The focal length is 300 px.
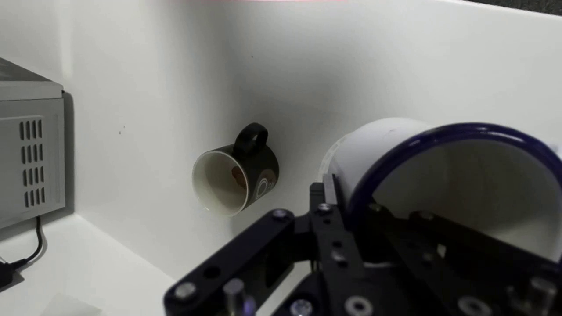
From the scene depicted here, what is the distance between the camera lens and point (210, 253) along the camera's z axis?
54.7 cm

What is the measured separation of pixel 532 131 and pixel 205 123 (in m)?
0.418

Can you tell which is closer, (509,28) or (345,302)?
(345,302)

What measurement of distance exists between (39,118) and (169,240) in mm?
345

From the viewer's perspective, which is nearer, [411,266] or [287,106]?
[411,266]

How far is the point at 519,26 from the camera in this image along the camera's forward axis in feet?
0.959

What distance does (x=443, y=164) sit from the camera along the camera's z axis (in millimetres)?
195

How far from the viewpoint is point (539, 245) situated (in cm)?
14.6

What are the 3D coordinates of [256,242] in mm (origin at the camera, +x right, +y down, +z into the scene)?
(-7, 30, 105)

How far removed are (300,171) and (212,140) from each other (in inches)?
6.19

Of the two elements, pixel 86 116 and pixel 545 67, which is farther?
pixel 86 116

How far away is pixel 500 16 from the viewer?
0.297 m

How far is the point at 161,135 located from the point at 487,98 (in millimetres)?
482

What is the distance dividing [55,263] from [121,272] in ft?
0.405

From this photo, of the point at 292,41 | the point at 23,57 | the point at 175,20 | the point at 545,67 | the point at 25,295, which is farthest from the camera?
the point at 23,57

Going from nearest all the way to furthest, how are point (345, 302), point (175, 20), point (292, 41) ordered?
point (345, 302)
point (292, 41)
point (175, 20)

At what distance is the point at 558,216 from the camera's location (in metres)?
0.134

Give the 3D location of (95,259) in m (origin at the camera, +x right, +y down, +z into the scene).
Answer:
(-0.371, 0.208, 0.616)

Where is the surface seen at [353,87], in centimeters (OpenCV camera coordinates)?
(9.6, -8.7, 37.2)

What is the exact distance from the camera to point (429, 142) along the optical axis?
0.119 metres

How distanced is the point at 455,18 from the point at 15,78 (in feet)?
2.397

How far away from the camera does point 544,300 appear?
0.270 feet

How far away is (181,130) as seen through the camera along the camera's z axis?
20.14 inches
